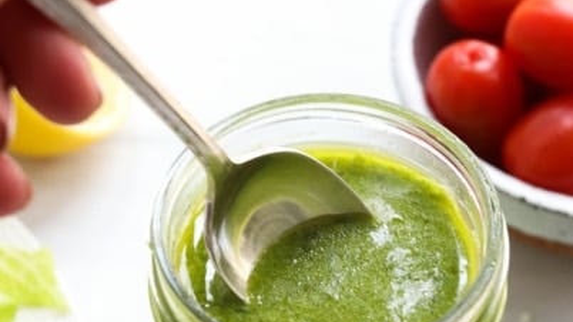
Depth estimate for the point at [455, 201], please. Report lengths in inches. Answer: 13.5
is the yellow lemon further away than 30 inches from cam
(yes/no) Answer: No
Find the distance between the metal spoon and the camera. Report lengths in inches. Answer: 12.8
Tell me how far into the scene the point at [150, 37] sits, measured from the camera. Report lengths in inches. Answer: 18.5
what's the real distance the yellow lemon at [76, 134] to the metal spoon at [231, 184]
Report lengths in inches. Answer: 4.3
